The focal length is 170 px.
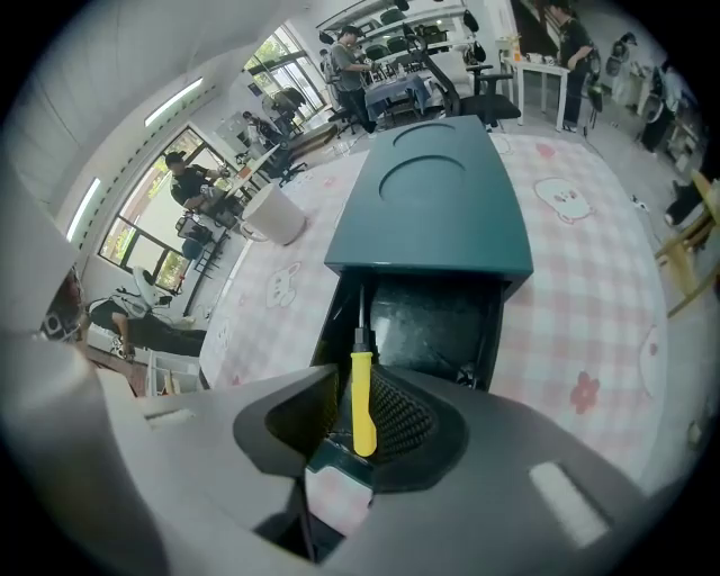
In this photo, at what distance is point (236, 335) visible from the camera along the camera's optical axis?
283 mm

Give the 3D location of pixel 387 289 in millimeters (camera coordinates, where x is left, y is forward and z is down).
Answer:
(-33, 171, 7)

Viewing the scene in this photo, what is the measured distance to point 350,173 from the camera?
0.328m

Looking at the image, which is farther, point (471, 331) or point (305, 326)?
point (305, 326)

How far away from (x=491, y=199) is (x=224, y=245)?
4.662 metres

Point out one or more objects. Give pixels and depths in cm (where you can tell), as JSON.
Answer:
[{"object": "yellow-handled screwdriver", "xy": [362, 406]}, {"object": "desk", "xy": [585, 315]}, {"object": "open teal container", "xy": [434, 214], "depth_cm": 11.3}]

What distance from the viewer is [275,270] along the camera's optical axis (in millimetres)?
302

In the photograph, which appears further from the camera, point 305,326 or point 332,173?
point 332,173

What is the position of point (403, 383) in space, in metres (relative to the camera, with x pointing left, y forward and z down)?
(-0.025, 0.080, 0.052)

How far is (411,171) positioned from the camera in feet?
0.474

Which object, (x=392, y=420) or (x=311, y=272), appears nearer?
(x=392, y=420)

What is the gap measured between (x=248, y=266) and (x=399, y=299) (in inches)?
14.64

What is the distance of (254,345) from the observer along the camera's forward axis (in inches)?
9.71

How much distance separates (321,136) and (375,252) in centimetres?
421.2

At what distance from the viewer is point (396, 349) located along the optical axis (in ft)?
0.485

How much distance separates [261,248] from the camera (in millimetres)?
371

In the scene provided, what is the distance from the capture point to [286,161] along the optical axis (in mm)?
2372

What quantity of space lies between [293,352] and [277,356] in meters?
0.031
